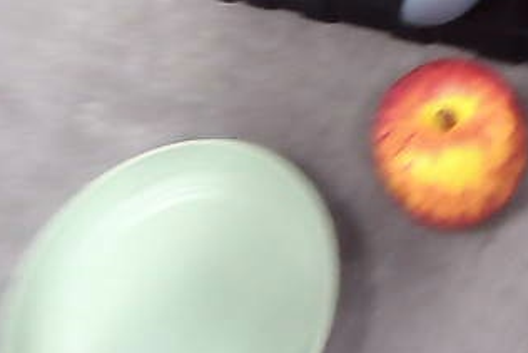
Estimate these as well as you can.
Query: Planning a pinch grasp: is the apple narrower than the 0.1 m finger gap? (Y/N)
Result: Y
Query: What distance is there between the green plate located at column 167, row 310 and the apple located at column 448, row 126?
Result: Around 0.185 m, point to point.
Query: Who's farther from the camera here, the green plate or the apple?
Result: The green plate is further.
